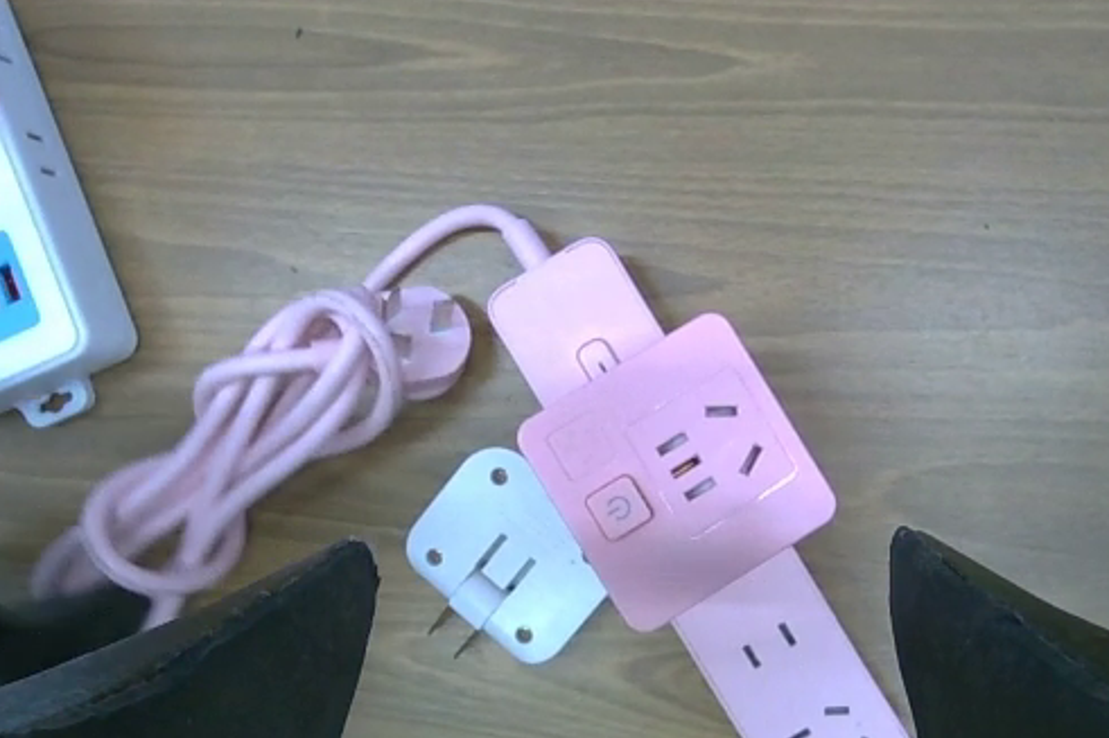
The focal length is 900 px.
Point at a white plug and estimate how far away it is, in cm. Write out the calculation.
Position in the image: (491, 542)
Edge pixels: (447, 486), (568, 639)
Apparent size = sqrt((568 - 447)^2 + (639 - 486)^2) = 195 px
Physical size ≈ 6.4 cm
Depth = focal length * physical size / apparent size = 900 * 6.4 / 195 = 29.5 cm
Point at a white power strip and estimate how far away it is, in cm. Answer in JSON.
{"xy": [30, 312], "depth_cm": 29.3}
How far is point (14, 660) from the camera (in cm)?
21.6
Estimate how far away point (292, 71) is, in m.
0.31
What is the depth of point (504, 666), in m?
0.32
